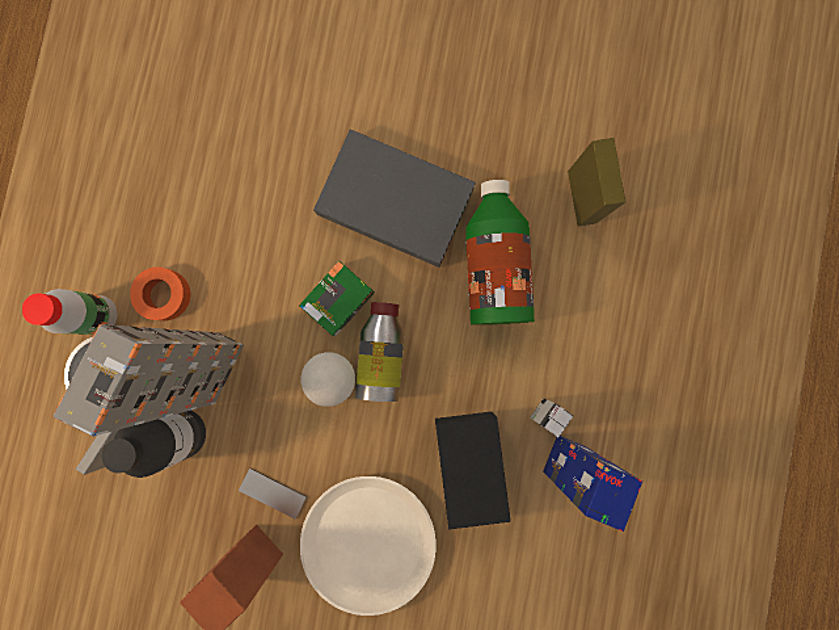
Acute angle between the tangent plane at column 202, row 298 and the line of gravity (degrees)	90
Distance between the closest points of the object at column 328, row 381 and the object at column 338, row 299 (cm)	1.8
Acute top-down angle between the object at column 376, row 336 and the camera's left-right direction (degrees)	85
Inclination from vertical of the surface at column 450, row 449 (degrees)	90
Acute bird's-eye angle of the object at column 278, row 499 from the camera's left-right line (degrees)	26
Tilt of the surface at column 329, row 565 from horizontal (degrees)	1
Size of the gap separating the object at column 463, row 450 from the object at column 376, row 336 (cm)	4.4
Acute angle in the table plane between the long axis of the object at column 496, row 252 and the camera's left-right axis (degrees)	87
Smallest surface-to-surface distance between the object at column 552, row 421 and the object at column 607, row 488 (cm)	1.5
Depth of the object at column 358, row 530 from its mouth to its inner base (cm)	1.1
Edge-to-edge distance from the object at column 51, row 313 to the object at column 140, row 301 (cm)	2.7
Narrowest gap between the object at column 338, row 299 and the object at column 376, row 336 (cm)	0.7
